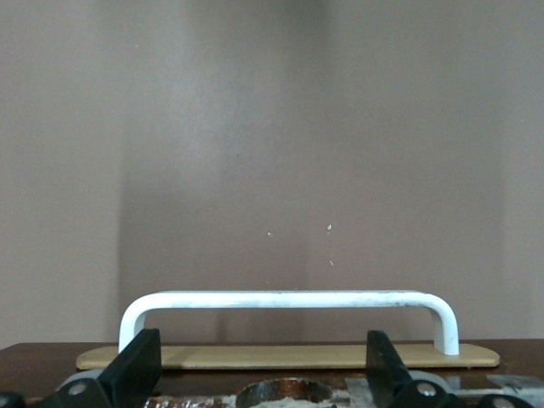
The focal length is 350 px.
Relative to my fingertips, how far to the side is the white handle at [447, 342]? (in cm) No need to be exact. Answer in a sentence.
The side-to-side move that centers the gripper on the white handle at [447, 342] is 9 cm to the right.
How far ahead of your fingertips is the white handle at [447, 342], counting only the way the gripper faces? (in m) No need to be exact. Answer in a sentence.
Only counting the approach direction, the white handle at [447, 342] is forward of the fingertip plane by 0.01 m.
